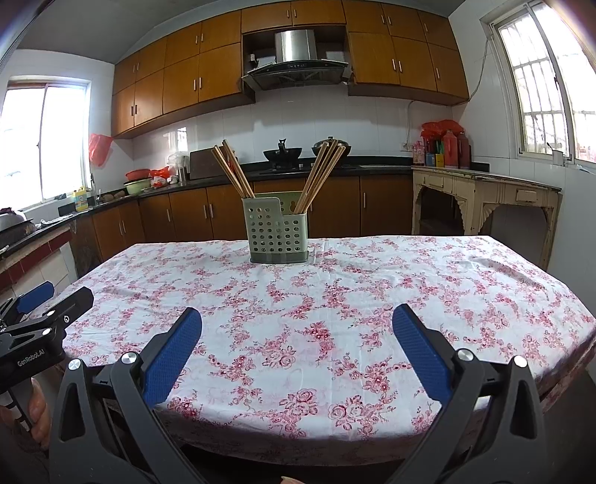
(1) i need the depth for the green utensil holder located at (278, 231)
Solution: Its depth is about 0.47m.
(2) How far back from the lens is the point at (344, 139)?
Solution: That's 1.94m.
(3) Depth to the point at (212, 421), please.
Solution: The point at (212, 421) sits about 0.16m away.
(4) The point at (270, 199) or the point at (374, 210): which one is nearer the camera?
Solution: The point at (270, 199) is closer to the camera.
(5) Guess how far the point at (189, 152) is from the lens.
Solution: 2.09m.
